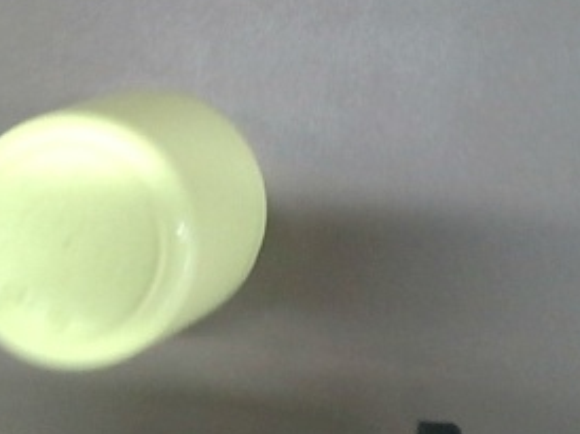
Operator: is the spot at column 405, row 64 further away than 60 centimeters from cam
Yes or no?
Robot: no
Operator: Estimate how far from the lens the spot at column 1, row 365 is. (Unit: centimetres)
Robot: 26 centimeters
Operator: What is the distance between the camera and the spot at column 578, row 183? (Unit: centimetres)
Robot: 25 centimeters
